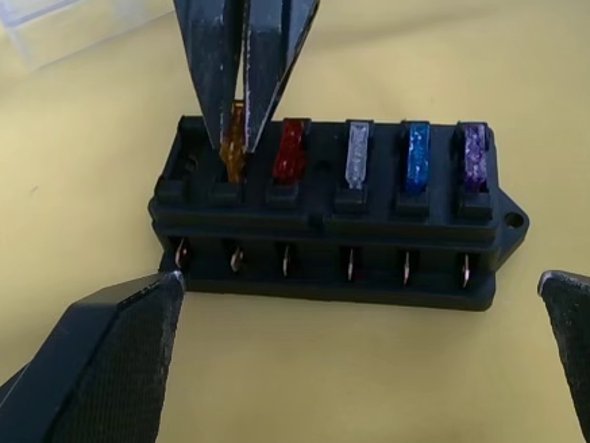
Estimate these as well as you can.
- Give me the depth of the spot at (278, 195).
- 0.139 meters
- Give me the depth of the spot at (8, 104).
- 0.225 meters
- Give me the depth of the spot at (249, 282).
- 0.154 meters
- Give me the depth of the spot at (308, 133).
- 0.155 meters
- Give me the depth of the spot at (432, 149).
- 0.148 meters
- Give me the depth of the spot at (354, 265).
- 0.149 meters
